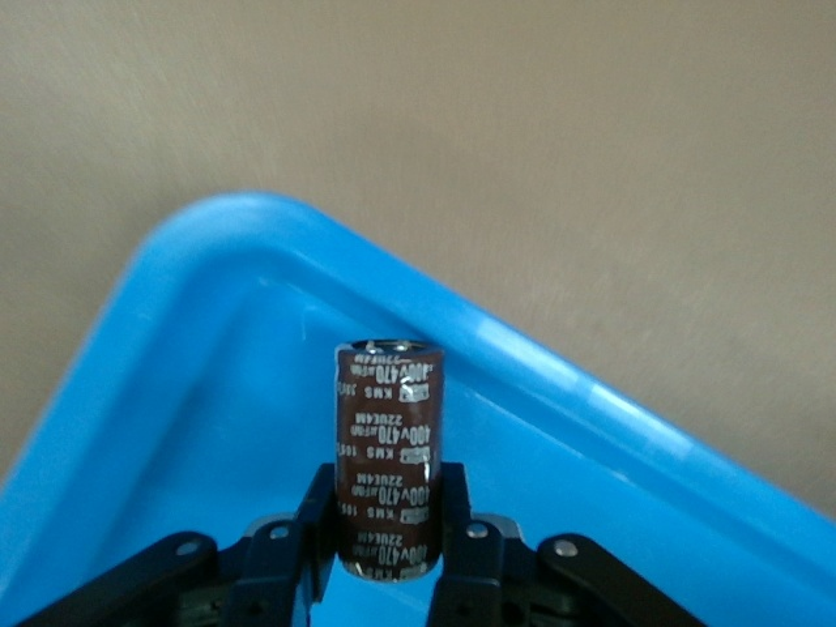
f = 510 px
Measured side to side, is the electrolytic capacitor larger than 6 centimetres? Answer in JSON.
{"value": false}
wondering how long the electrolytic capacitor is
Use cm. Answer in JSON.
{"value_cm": 6.1}
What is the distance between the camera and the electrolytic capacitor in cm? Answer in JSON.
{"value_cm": 12.3}
